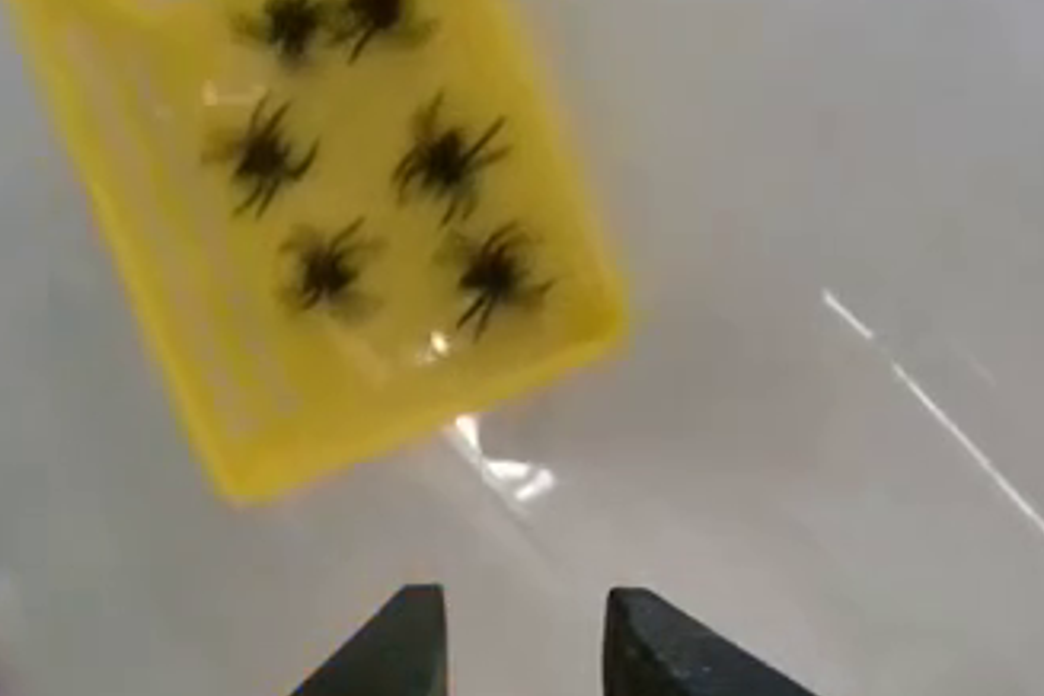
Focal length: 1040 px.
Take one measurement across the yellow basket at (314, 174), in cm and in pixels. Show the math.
True span ≈ 11.5 cm
Edges: (101, 229), (534, 47)
Apparent span = √((534 − 101)² + (229 − 47)²) = 470 px
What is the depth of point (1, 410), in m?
0.333
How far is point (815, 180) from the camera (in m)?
0.281
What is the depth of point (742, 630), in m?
0.301
